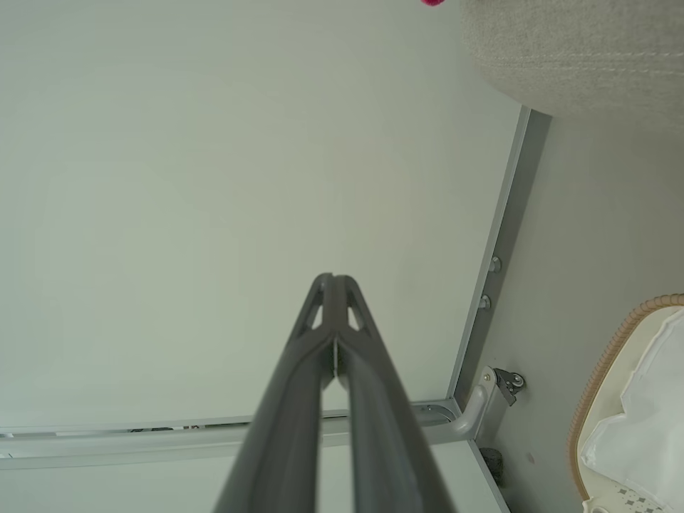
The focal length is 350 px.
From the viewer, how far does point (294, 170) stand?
24.72 inches

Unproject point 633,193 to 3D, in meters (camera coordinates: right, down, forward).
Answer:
(0.417, -0.090, 0.507)

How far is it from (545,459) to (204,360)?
742 mm

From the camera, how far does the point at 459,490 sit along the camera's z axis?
0.727 metres

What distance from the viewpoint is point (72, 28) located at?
1.552 feet

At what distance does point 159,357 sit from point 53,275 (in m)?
0.274

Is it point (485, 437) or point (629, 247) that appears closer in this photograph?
point (629, 247)

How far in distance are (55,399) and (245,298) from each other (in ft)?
1.782

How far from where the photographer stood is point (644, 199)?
19.35 inches

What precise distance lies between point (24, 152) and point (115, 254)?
8.65 inches

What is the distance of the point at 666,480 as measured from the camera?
1.303 feet

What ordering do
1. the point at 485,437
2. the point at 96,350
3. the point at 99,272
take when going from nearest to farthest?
1. the point at 99,272
2. the point at 96,350
3. the point at 485,437

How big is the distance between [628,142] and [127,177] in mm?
790

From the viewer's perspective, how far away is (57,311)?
669 millimetres

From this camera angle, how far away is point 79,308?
677mm

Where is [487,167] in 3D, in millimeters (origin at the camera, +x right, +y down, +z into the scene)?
(276, -168, 674)

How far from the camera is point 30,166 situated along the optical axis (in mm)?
541

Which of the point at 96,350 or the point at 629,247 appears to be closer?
the point at 629,247

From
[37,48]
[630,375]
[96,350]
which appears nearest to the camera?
[630,375]

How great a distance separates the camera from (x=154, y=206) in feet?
2.002

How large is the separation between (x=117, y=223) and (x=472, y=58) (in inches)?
24.19

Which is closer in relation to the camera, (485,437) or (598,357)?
(598,357)

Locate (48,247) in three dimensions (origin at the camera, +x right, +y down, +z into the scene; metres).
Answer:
(-0.547, -0.017, 0.608)
